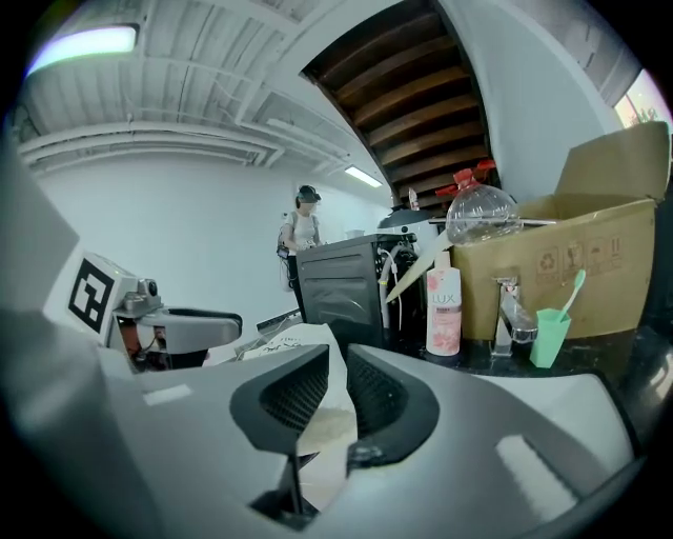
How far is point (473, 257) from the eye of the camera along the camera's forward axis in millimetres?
267

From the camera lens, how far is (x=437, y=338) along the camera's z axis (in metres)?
0.277

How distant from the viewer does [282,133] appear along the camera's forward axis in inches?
58.23

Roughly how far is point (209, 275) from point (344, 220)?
101.62 inches

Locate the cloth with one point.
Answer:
(315, 433)

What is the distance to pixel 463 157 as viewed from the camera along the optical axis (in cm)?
119.1

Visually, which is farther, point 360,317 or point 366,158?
point 366,158

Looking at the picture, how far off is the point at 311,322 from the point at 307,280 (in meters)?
0.256

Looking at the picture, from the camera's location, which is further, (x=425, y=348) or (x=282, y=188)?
(x=282, y=188)

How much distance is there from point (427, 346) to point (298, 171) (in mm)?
2975

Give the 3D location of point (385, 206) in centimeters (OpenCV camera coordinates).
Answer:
(147.9, -187.4, 473.9)

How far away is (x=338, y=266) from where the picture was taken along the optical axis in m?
0.701

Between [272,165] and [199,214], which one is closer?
[199,214]

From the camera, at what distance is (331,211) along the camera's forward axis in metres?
3.004

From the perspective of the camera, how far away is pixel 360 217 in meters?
3.676

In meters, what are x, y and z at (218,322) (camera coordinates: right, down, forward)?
(-0.123, 0.058, 0.135)

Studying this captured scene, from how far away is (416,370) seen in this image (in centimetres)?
7.0

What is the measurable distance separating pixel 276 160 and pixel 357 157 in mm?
1443
